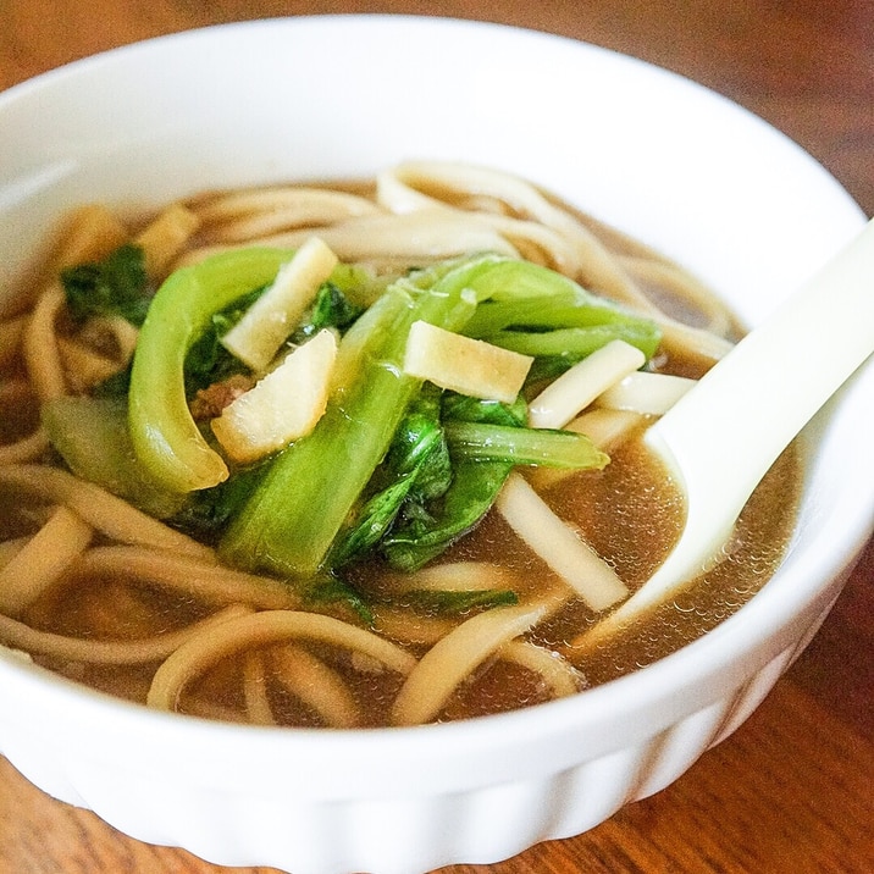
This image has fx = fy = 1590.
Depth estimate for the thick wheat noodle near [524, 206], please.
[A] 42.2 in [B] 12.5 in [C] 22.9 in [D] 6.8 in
[B] 12.5 in
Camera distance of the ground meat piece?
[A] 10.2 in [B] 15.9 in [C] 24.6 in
[A] 10.2 in
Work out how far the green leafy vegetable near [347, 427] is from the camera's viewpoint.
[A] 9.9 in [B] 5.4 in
[A] 9.9 in
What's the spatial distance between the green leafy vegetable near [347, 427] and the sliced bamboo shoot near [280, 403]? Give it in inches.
0.4 in
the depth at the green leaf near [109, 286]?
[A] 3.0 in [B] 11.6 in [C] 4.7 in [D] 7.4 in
[B] 11.6 in
